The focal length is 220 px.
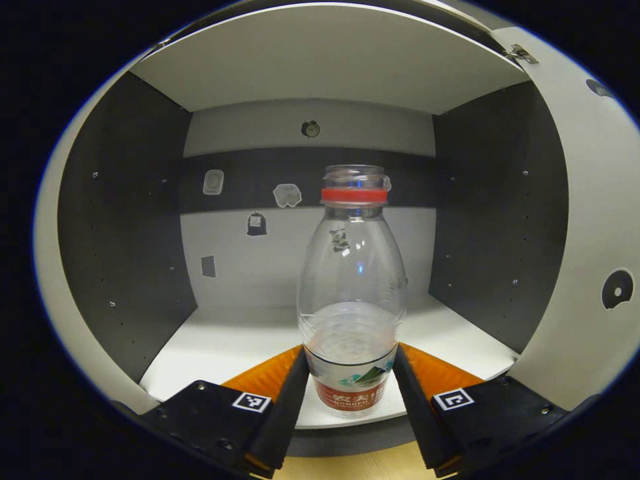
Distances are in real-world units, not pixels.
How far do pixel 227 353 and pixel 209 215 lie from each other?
259 mm

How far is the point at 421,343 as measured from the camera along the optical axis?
9.89 inches

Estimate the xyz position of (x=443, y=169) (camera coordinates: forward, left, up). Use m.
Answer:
(0.340, -0.232, 0.159)

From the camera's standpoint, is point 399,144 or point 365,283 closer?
point 365,283

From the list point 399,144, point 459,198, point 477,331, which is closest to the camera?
point 477,331

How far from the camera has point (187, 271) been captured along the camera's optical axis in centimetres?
35.6

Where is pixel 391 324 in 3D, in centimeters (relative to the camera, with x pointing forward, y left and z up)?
(9.2, -3.4, -4.7)

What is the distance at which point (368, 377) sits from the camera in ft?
0.305

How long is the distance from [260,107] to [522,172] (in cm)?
44.0

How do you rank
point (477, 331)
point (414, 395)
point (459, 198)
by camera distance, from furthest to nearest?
point (459, 198) → point (477, 331) → point (414, 395)

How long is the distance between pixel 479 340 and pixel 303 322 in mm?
296

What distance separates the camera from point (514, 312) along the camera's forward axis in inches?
6.91

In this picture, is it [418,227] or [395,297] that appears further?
[418,227]

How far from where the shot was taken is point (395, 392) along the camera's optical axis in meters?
0.164

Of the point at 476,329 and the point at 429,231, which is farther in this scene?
the point at 429,231

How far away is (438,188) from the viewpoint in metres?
0.365

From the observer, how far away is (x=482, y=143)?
0.724ft

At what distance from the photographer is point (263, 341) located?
284 mm

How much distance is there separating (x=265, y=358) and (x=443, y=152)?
49.5 centimetres

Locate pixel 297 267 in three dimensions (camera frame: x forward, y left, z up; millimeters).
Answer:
(379, 41, -55)

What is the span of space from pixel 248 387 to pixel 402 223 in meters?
0.379

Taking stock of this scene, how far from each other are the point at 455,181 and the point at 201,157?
465mm

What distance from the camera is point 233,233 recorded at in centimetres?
35.7
